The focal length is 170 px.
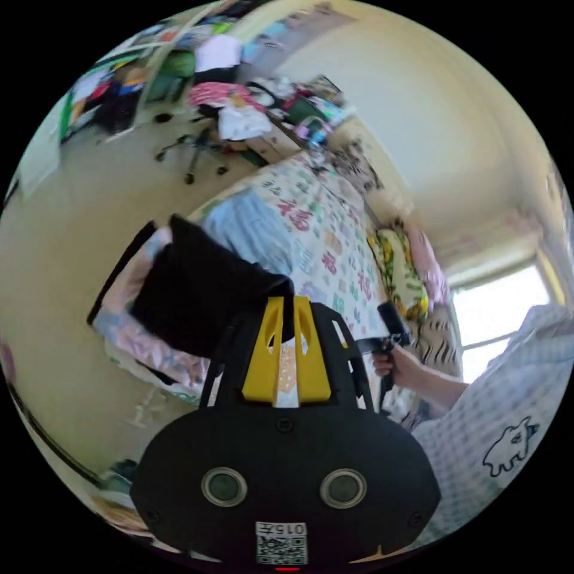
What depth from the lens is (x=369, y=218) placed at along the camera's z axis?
170.8 cm

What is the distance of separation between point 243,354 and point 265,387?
2.0 cm

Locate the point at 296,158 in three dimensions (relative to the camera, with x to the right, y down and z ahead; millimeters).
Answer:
(59, -1120, 1134)

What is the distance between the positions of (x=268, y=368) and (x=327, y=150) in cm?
200.0

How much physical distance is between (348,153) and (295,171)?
88.1cm

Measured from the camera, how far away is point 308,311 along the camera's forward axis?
4.18 inches

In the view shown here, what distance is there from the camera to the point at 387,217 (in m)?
1.771

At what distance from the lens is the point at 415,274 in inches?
50.37

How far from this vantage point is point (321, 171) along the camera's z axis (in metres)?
1.255

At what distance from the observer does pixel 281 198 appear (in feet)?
2.637

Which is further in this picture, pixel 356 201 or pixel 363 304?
pixel 356 201

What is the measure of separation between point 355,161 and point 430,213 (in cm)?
118.2

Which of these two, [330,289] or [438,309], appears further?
[438,309]

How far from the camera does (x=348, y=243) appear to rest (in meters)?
1.102

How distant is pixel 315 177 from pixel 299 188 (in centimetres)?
36.7

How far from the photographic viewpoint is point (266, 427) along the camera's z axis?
0.044 m

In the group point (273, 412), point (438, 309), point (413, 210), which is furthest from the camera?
point (413, 210)

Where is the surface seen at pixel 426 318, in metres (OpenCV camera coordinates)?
(1.242, 0.232, 1.214)

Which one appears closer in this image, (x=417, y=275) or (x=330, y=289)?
(x=330, y=289)

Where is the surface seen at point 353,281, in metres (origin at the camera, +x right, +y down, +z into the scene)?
(0.394, -0.071, 0.990)

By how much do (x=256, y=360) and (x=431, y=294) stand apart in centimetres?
171.9

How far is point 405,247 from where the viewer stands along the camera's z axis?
4.673 feet

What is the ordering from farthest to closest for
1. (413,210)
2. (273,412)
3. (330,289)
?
1. (413,210)
2. (330,289)
3. (273,412)
